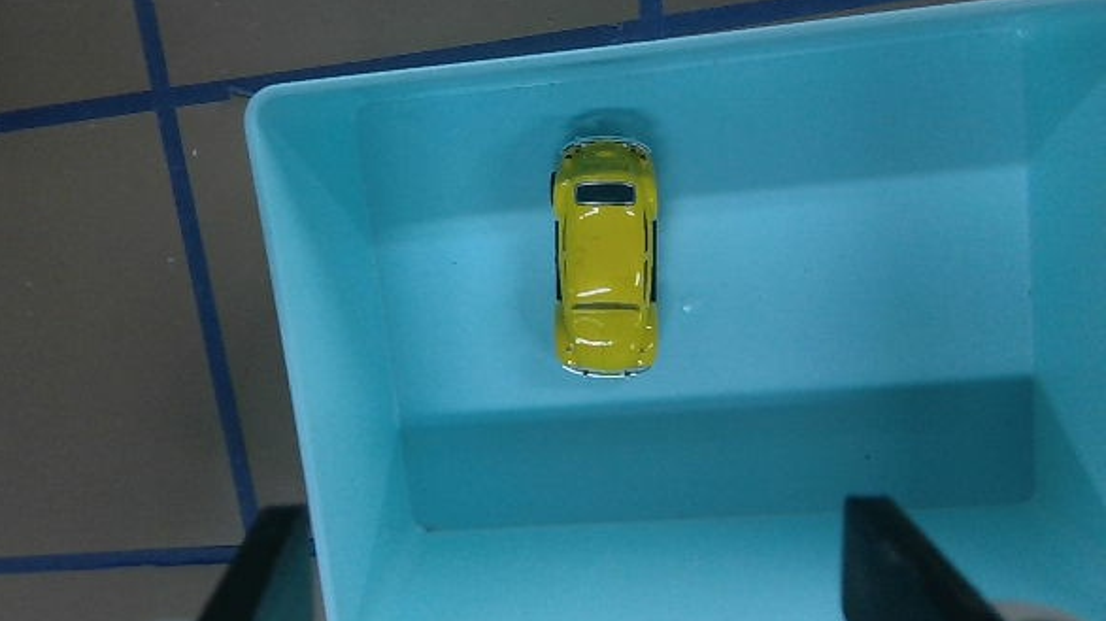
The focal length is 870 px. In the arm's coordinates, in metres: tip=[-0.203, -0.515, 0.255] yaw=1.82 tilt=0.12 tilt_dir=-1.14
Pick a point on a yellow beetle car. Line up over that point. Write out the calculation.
Yellow beetle car: at (606, 257)
Going straight down, the gripper lands at: (595, 279)
Error right in the image ≈ 0.004 m
Error up in the image ≈ 0.009 m
Image right, in the arm's axes = (cos(yaw), sin(yaw)) = (cos(1.82), sin(1.82)) = (-0.247, 0.969)
Image up, in the arm's axes = (-sin(yaw), cos(yaw)) = (-0.969, -0.247)
Move = error right × image right + error up × image up = 0.004 × (-0.247, 0.969) + 0.009 × (-0.969, -0.247) = (-0.010, 0.002) m
Goal = tip + move = (-0.203, -0.515) + (-0.010, 0.002) = (-0.213, -0.513) m
Length of the move = √((-0.010)² + 0.002²) = 0.010 m
Lined up to begin with (within 0.02 m)? 0.010 < 0.02, so yes
